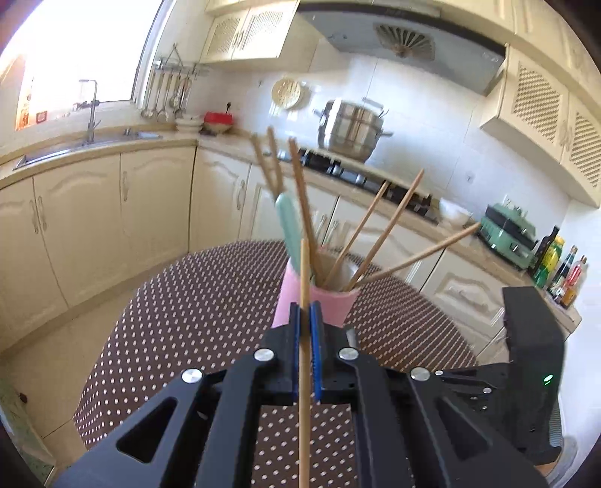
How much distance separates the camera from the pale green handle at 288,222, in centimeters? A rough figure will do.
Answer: About 21 centimeters
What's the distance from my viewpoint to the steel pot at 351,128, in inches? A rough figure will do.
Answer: About 34 inches
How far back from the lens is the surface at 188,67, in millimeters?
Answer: About 1080 millimeters
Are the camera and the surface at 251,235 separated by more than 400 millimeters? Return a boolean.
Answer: True
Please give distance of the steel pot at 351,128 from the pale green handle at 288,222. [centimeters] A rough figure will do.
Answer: About 84 centimeters
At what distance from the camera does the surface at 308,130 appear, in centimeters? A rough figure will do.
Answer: About 130 centimeters
